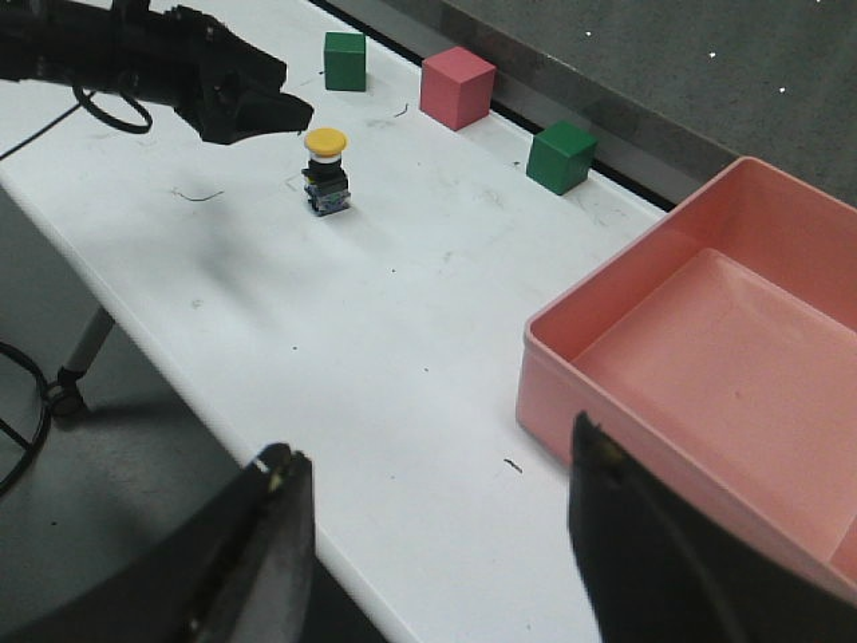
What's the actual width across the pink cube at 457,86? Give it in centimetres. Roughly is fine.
8 cm

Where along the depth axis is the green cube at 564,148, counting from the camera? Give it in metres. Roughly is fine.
0.66 m

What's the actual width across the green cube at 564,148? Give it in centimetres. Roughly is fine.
7 cm

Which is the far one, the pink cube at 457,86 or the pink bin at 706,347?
the pink cube

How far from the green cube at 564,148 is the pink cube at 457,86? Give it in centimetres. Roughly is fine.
14 cm

